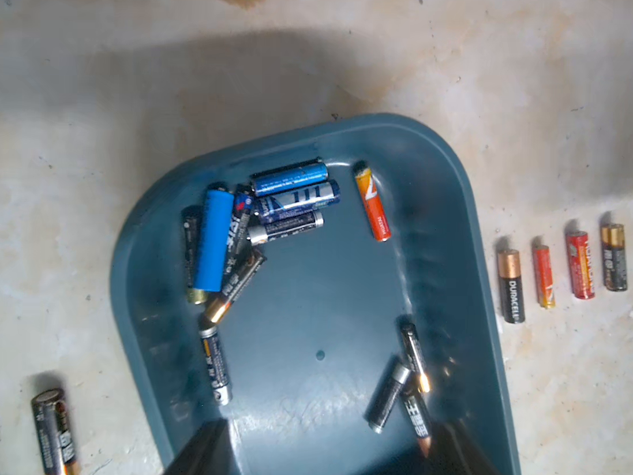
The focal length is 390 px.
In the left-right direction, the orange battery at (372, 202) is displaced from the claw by 20 mm right.
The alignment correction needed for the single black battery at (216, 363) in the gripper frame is 67 mm left and 74 mm down.
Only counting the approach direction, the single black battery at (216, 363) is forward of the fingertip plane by 94 mm.
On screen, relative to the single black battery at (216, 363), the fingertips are lower.
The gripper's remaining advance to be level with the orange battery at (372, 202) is 150 mm.
